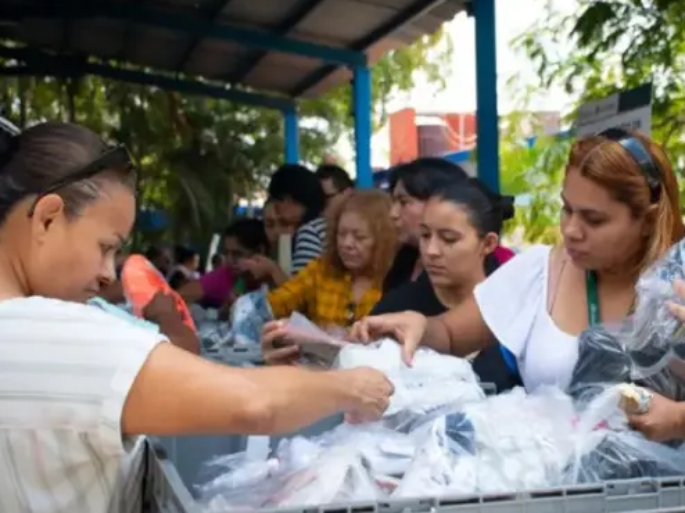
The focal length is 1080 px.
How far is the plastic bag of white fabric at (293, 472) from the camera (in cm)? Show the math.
Edge pixels: (200, 476), (412, 457)
Actual span ~ 27.1 cm
Apparent span = sqrt((412 - 200)**2 + (476 - 457)**2) = 213 px
Distance from the camera = focal length * actual span / apparent span = 1080 * 27.1 / 213 = 137.4 cm
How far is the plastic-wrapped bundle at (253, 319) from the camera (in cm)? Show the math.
Edge pixels: (252, 290), (252, 346)
Actual span ~ 21.2 cm
Apparent span = 346 - 290 = 56 px
Distance from the camera = focal length * actual span / apparent span = 1080 * 21.2 / 56 = 408.9 cm
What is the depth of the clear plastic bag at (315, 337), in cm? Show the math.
Edge pixels: (285, 325), (337, 357)
Actual span ~ 13.3 cm
Apparent span = sqrt((337 - 285)**2 + (357 - 325)**2) = 61 px
Distance from the camera = focal length * actual span / apparent span = 1080 * 13.3 / 61 = 235.5 cm
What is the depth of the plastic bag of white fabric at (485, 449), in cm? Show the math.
Edge pixels: (415, 449), (577, 437)
Actual span ~ 20.8 cm
Apparent span = sqrt((577 - 415)**2 + (449 - 437)**2) = 162 px
Distance from the camera = focal length * actual span / apparent span = 1080 * 20.8 / 162 = 138.7 cm
